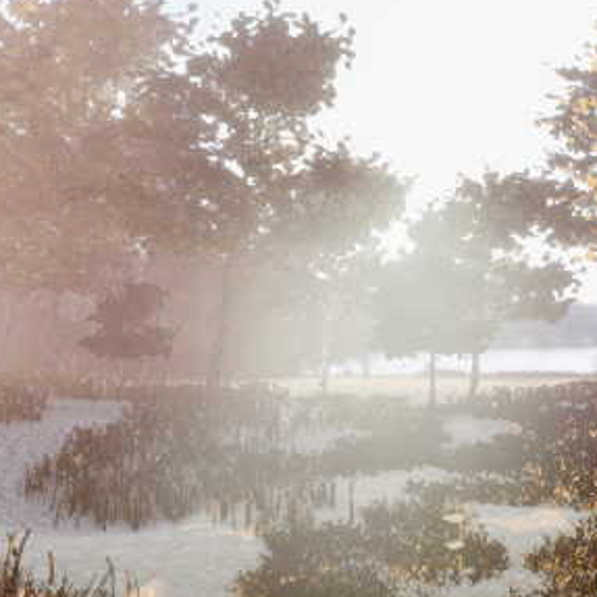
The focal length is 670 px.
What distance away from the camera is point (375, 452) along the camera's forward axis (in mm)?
26684

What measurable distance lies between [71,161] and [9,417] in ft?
69.4

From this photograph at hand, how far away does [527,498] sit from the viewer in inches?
762

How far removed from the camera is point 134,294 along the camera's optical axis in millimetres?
50253

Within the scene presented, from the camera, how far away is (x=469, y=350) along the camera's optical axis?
3705 centimetres

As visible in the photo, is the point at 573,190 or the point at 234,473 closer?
the point at 234,473

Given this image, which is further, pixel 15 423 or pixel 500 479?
pixel 15 423

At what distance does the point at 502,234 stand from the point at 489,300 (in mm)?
6196

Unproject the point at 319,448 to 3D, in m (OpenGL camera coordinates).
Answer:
(1.20, -5.95, -29.26)

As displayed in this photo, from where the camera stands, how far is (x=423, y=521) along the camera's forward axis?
1709 cm

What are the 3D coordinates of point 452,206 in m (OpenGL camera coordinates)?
(13.16, 7.76, -54.19)

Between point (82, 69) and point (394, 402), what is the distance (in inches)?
1628

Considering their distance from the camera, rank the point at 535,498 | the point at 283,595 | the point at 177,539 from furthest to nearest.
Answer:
the point at 535,498, the point at 177,539, the point at 283,595

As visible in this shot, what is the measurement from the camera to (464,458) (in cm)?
2536

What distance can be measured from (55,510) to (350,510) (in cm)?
1002

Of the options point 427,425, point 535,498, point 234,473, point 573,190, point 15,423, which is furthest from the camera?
point 573,190

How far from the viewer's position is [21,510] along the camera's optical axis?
2319 centimetres

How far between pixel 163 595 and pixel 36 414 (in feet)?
91.5

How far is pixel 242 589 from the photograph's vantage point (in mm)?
13171

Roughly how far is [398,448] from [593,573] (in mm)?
13187

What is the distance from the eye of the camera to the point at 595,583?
43.3ft

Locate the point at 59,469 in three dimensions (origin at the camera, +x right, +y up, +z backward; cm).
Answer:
(-767, -544, -2581)

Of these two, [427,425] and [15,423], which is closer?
[427,425]
